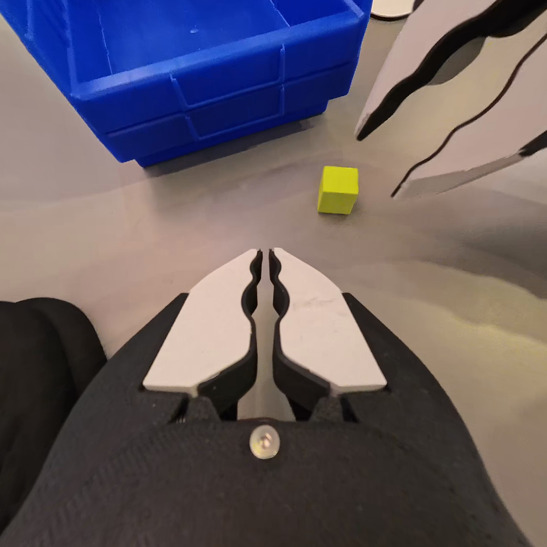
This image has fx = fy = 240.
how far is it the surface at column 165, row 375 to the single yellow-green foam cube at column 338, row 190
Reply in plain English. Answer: Around 6.4in, point to point.
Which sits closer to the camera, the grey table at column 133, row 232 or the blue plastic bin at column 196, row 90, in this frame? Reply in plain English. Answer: The nearer one is the blue plastic bin.
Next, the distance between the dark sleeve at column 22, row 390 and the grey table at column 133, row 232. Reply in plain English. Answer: 4.8in or so.
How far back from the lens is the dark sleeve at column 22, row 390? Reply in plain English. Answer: I'd estimate 4.8in.
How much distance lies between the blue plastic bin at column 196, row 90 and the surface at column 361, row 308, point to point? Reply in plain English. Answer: Best guess: 7.1in.
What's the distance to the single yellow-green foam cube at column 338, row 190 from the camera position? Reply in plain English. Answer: Roughly 7.0in.
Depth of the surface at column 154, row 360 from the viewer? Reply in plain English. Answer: It's about 2.7in away.
